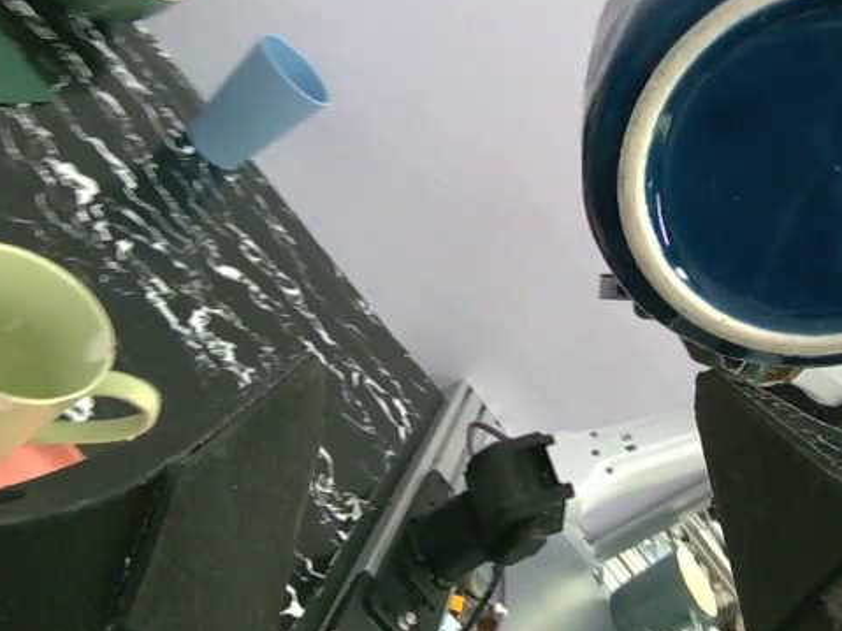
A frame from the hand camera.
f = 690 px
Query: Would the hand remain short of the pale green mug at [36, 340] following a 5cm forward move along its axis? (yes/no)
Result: yes
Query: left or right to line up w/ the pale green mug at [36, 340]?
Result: left
